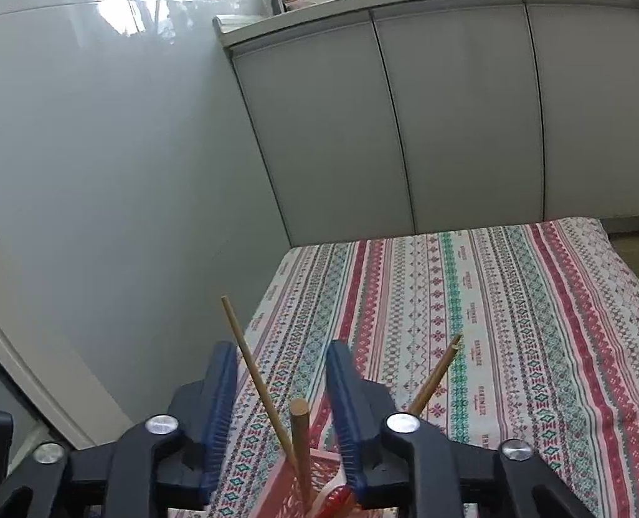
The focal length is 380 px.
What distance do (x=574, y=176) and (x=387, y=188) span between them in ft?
1.879

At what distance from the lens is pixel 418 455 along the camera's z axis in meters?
0.063

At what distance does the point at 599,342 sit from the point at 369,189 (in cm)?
80.2

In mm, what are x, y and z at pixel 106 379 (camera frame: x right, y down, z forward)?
(-322, 187, 503)

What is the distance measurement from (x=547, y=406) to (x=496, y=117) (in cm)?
79.3

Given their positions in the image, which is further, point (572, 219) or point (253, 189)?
point (253, 189)

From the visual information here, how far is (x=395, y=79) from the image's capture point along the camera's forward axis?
0.896m

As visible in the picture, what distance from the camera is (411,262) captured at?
2.026ft

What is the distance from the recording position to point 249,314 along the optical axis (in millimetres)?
956

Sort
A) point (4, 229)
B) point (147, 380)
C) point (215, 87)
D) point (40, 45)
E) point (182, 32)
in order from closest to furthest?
point (4, 229)
point (40, 45)
point (147, 380)
point (182, 32)
point (215, 87)

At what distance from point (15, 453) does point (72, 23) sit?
62.1 centimetres

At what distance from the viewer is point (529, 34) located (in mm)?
743

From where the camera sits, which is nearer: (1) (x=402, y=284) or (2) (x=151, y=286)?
(1) (x=402, y=284)

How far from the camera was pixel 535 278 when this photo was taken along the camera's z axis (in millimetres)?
505

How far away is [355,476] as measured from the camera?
0.216 feet

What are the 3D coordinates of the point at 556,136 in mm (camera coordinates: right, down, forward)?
(657, -328, 868)

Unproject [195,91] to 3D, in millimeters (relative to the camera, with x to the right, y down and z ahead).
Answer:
(-277, -385, 787)

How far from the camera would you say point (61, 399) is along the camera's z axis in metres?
0.305

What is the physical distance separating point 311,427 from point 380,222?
824mm

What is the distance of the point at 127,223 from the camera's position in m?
0.580

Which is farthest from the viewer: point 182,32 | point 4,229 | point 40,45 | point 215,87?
point 215,87

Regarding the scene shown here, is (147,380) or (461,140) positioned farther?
(461,140)

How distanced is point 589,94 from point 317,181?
2.760 ft
